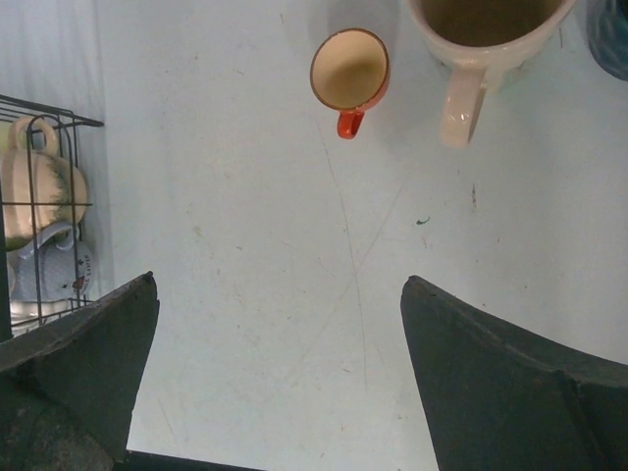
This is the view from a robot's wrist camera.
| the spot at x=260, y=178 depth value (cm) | 43.2 |
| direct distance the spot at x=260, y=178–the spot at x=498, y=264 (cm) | 23.5 |
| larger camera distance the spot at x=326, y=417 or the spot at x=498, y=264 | spot at x=326, y=417 |
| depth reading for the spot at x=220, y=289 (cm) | 45.7 |
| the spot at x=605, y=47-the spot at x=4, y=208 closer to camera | spot at x=605, y=47 |
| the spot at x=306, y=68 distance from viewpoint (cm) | 40.9 |
